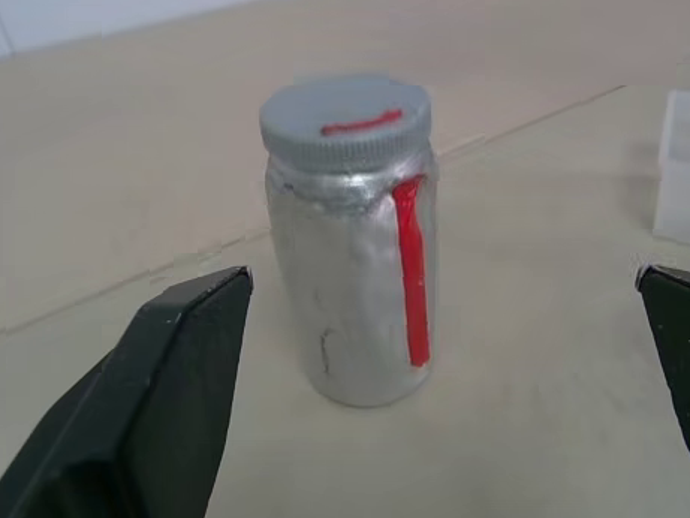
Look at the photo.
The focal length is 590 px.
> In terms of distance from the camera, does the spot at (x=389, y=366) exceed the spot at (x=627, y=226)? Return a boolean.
false
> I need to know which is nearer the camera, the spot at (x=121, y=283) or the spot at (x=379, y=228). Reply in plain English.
The spot at (x=379, y=228), I think.
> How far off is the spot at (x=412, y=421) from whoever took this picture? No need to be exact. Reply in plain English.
It's roughly 8 in from the lens.
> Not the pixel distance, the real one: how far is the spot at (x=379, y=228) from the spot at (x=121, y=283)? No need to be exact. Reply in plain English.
Roughly 6 in in a straight line.
